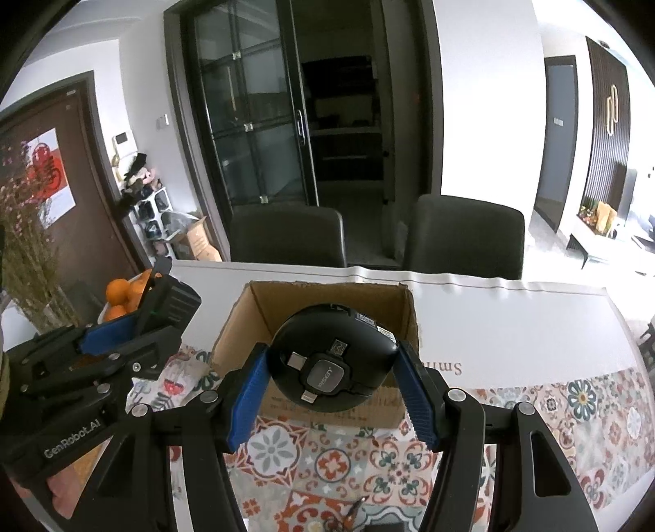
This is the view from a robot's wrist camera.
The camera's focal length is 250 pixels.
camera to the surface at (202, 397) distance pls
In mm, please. Approximately 74 mm
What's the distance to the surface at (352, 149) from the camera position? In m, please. Approximately 2.837 m
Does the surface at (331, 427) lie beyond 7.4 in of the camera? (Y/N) Y
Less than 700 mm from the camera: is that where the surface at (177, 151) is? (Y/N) N
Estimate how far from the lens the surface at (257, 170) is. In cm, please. Approximately 148.4 cm
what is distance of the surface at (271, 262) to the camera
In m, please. Approximately 0.718 m
